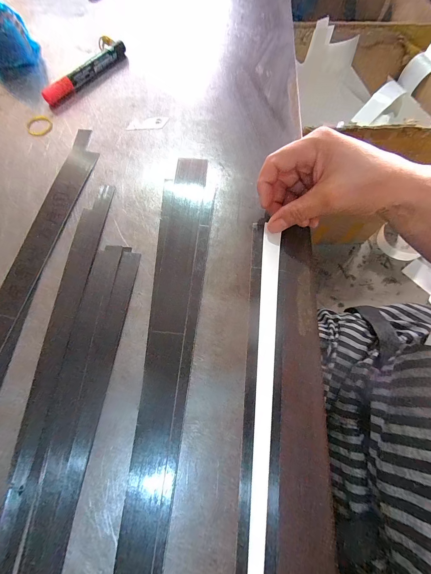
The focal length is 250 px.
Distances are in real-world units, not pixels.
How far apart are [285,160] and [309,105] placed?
3.618 feet

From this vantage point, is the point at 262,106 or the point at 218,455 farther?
the point at 262,106

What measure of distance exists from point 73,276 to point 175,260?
96mm

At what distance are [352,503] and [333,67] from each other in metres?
1.244

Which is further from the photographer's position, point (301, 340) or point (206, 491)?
point (301, 340)

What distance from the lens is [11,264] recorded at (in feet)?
0.792

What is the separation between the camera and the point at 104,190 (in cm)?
27.2

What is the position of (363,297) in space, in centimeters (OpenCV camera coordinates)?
(65.9, 4.7, 112.3)

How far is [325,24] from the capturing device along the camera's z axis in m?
0.761

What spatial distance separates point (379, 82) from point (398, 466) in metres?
1.333

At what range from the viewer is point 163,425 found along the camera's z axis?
19.5 centimetres

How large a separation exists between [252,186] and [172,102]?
169 millimetres

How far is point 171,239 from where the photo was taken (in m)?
0.250

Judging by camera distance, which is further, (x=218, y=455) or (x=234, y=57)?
(x=234, y=57)

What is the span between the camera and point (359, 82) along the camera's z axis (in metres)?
0.990

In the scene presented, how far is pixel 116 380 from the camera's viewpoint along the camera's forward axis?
0.206 m

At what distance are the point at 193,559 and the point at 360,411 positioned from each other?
0.779 ft

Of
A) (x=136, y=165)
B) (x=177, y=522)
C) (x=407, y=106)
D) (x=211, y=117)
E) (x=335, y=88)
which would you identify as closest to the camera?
(x=177, y=522)

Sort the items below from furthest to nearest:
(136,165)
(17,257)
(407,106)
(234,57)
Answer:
(407,106), (234,57), (136,165), (17,257)

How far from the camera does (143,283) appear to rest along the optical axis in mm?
234

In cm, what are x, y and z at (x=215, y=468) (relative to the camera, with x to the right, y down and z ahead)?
(0.0, 13.3, 18.5)

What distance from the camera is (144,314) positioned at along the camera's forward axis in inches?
8.83

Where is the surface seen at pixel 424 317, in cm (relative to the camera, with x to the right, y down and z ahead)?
(32.2, 4.7, 39.0)
